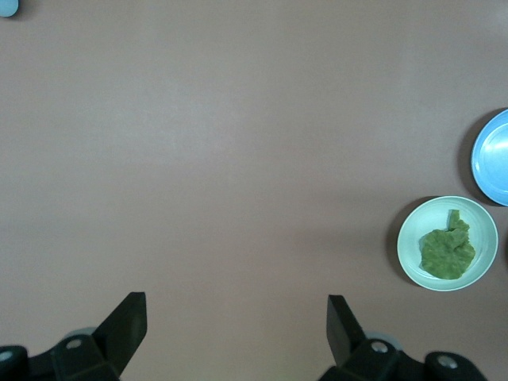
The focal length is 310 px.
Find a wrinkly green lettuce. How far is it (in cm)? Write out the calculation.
Location: (448, 253)
Edges: (426, 271), (468, 232)
Span in pixels = sqrt((468 - 426)^2 + (271 - 232)^2) = 57 px
Actual span ≈ 11.2 cm
Distance = focal length * actual span / span in pixels = 310 * 11.2 / 57 = 60.9 cm
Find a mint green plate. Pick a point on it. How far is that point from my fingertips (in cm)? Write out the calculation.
Where the fingertips would meet: pixel (237, 310), depth ≈ 16.4 cm
Mint green plate: pixel (429, 217), depth ≈ 62.9 cm
Forward = object depth - fingertip depth = 62.9 - 16.4 = 46.5 cm
Right of the fingertips ≈ 36.7 cm
Down from the fingertips ≈ -1.3 cm
Straight-line distance = sqrt(forward^2 + right^2 + down^2) = sqrt(46.5^2 + 36.7^2 + (-1.3)^2) = 59.3 cm
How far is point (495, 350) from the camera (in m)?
0.664
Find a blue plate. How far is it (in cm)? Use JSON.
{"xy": [489, 158], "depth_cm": 60.8}
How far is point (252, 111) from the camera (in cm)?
62.4
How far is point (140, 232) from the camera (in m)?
0.664
